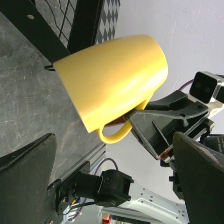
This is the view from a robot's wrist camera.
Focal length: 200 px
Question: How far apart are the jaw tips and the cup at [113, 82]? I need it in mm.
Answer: About 57 millimeters.

